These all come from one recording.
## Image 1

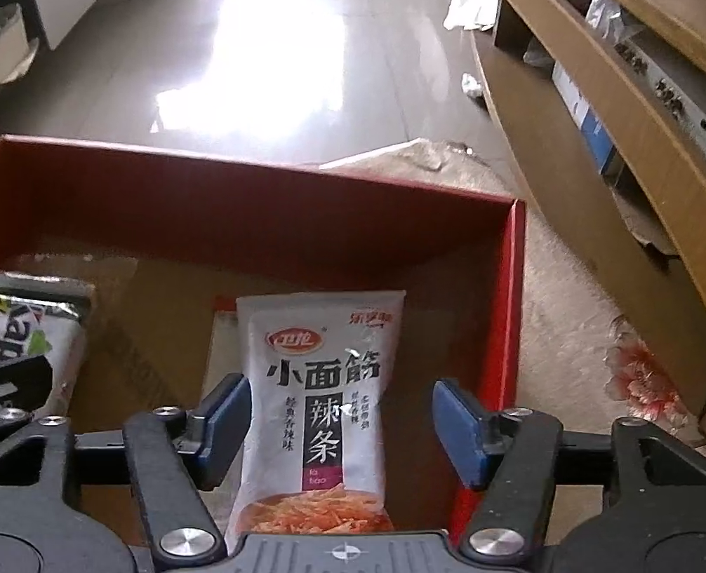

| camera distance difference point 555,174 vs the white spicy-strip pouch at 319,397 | 14.4 inches |
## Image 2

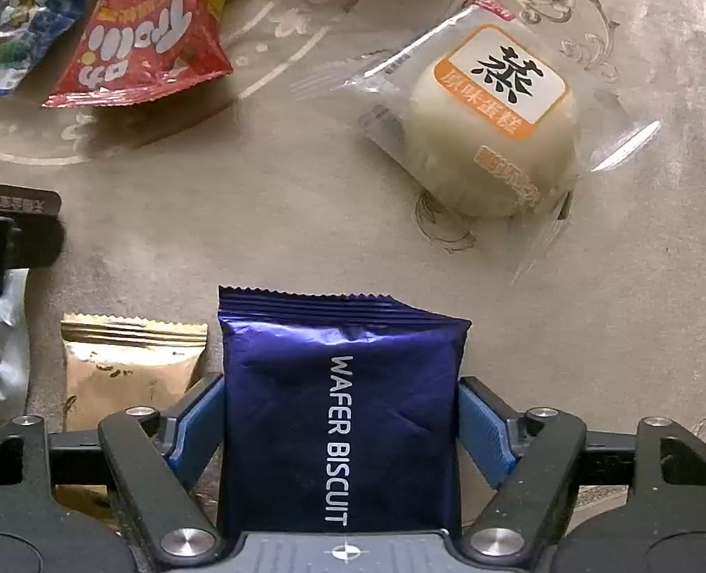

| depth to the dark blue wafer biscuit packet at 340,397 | 4.9 inches |
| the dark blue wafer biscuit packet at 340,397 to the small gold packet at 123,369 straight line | 2.9 inches |
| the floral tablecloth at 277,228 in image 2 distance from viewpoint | 6.7 inches |
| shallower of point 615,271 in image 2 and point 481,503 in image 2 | point 481,503 in image 2 |
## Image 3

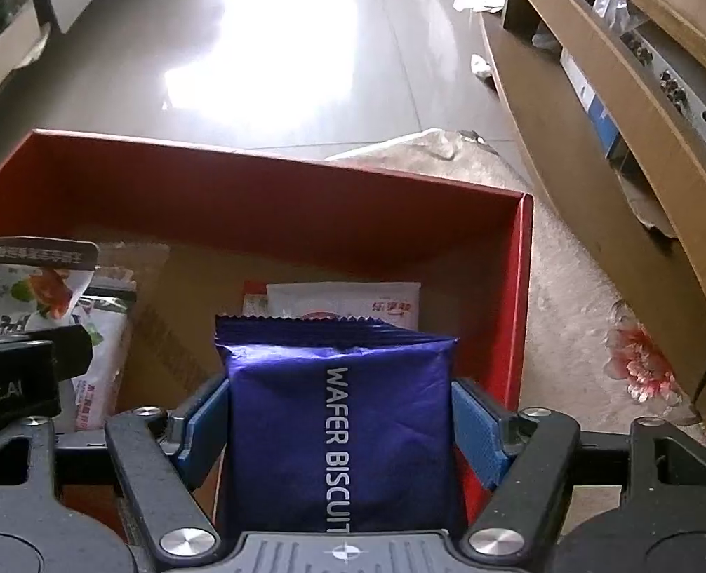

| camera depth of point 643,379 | 9.1 inches |
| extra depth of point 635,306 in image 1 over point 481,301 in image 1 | 8.9 inches |
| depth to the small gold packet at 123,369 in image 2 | 6.0 inches |
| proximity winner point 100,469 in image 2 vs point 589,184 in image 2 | point 100,469 in image 2 |
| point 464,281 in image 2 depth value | 6.5 inches |
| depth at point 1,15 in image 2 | 7.4 inches |
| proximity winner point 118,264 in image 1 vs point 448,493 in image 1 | point 448,493 in image 1 |
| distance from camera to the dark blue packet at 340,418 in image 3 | 4.8 inches |
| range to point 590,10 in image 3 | 16.4 inches |
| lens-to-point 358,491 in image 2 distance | 4.7 inches |
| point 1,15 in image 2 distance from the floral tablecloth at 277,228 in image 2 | 7.3 inches |
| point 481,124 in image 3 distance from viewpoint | 30.9 inches |
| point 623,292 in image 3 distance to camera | 17.8 inches |
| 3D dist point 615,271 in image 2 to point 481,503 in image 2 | 3.6 inches |
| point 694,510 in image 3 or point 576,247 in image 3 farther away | point 576,247 in image 3 |
